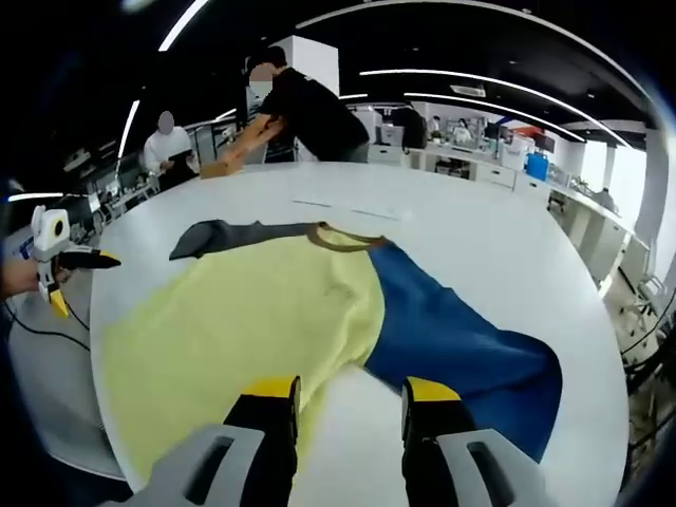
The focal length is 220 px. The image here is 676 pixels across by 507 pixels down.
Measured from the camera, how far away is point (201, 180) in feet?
3.869

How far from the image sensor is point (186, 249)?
1.170 ft

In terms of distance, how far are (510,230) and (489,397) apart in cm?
42.0

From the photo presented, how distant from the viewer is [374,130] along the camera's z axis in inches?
79.84

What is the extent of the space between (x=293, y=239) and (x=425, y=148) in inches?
92.09

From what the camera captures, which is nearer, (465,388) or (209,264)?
(465,388)

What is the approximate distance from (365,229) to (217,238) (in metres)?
0.286

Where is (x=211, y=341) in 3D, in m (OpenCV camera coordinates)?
(-0.140, 0.070, 0.193)

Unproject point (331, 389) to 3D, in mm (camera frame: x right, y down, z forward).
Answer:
(-13, 92, 162)

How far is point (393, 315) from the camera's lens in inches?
8.57

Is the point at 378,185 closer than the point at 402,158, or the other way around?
the point at 378,185

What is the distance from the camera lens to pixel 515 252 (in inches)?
12.86

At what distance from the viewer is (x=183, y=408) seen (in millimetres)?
130

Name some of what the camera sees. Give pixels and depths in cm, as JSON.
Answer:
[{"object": "blue sleeve", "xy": [465, 353], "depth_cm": 16.8}]

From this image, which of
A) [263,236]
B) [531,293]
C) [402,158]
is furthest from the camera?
[402,158]

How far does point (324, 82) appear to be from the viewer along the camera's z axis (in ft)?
7.398

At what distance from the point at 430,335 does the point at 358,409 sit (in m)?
0.095

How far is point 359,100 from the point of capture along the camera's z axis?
4.534m
